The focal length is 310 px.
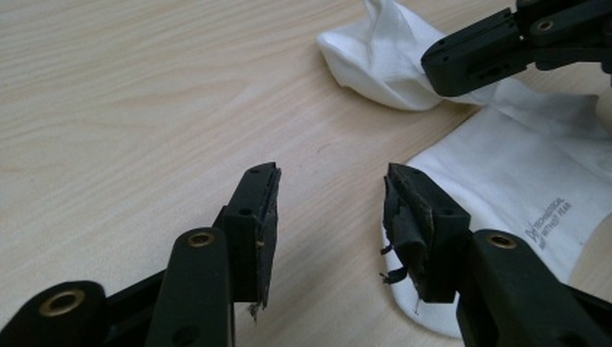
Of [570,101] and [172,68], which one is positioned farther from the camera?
[570,101]

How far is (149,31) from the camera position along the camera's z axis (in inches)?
7.35

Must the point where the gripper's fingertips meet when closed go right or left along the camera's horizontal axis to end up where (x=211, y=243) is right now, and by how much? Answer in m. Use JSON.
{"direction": "left", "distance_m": 0.030}

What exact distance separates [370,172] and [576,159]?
0.416 ft

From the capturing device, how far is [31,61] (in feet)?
0.531

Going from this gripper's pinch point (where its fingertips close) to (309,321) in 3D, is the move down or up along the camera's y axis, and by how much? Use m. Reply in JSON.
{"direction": "down", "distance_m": 0.048}

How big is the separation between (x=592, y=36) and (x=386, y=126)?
0.088 metres

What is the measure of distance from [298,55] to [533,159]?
149 millimetres

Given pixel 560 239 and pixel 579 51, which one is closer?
pixel 579 51

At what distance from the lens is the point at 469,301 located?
70mm

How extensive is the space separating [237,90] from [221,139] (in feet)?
0.112

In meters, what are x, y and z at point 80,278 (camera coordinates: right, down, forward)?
(-0.082, 0.038, 0.113)

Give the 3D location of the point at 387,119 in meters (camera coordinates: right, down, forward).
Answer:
(0.046, -0.031, 0.176)

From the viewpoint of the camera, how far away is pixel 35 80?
15.6 centimetres

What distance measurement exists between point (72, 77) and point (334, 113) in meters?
0.137

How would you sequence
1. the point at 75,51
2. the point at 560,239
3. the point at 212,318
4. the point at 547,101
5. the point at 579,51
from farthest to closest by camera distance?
the point at 547,101
the point at 75,51
the point at 560,239
the point at 579,51
the point at 212,318

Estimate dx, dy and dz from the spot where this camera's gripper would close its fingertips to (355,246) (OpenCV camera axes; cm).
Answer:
(1.2, 2.4, 2.1)

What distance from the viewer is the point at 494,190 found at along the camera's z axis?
0.160m

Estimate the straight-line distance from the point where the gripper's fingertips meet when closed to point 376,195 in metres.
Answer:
0.042

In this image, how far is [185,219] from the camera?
13.0 cm

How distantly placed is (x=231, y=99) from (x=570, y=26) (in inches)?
5.85

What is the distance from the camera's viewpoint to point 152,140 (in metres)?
0.147

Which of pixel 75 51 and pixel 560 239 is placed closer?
pixel 560 239

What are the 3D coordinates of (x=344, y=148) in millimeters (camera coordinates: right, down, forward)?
(19, -13, 161)

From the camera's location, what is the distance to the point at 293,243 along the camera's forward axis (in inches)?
5.16

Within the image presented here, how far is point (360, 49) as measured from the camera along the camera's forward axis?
0.574 ft

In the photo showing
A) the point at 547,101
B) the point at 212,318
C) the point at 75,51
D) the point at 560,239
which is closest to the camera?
the point at 212,318
